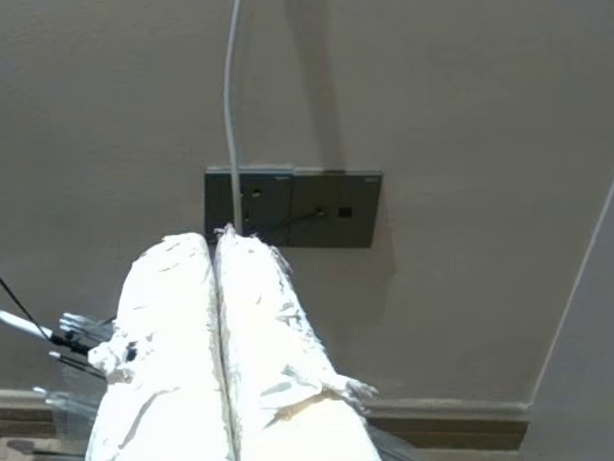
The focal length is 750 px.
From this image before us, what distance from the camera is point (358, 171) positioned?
0.780 m

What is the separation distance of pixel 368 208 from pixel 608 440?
1.088 feet

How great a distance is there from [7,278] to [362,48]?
458 mm

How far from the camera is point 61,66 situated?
67.9 cm

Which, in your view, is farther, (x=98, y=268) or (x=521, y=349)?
(x=521, y=349)

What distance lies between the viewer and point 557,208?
2.716 ft

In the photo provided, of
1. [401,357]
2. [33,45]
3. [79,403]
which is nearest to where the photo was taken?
[33,45]

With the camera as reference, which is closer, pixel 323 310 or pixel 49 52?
pixel 49 52

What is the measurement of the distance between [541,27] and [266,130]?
24.9 centimetres

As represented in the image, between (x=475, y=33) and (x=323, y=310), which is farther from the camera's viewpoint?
(x=323, y=310)

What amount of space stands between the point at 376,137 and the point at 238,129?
13.1cm

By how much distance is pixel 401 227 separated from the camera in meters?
0.826

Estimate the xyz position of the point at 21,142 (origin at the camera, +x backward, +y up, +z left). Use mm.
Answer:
(-719, 90, 285)

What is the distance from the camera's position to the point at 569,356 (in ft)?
2.947

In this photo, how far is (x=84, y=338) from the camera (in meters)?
0.800

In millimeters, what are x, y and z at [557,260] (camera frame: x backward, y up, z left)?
(-867, -35, -258)

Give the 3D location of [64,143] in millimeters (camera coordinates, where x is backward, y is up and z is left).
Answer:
(-726, 88, 242)

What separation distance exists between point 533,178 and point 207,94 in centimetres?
33.3

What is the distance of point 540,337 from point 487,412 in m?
0.131

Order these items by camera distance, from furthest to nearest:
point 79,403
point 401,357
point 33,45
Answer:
point 401,357 → point 79,403 → point 33,45

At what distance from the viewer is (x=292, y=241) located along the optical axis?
81.9 cm

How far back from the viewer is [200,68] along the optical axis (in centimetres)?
69.5

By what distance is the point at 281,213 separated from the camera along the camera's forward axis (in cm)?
79.3
